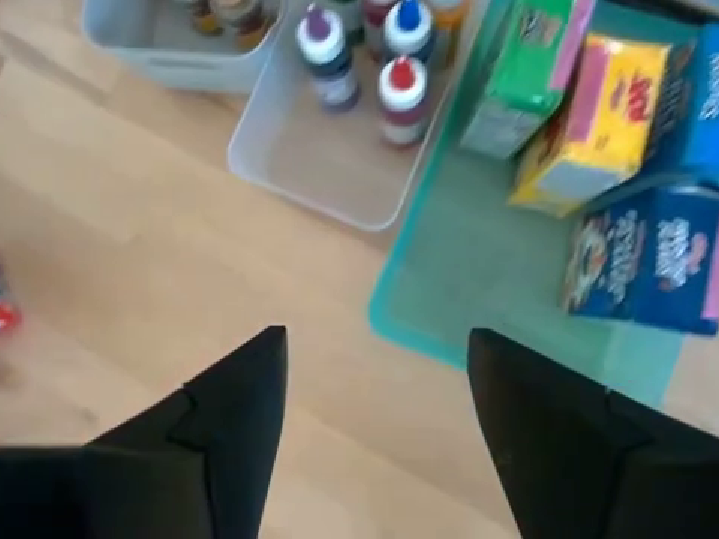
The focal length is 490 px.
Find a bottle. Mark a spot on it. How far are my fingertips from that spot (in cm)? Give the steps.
Where the fingertips would meet: at (385, 350), depth ≈ 10.9 cm
Bottle: at (321, 42), depth ≈ 29.8 cm
Ahead = object depth - fingertip depth = 29.8 - 10.9 = 18.9 cm
Right of the fingertips ≈ -2.1 cm
Down from the fingertips ≈ -15.7 cm
Distance = √(ahead² + right² + down²) = √(18.9² + (-2.1)² + (-15.7)²) = 24.7 cm
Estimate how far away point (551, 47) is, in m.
0.252
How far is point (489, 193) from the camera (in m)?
0.376
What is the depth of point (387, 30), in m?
0.298
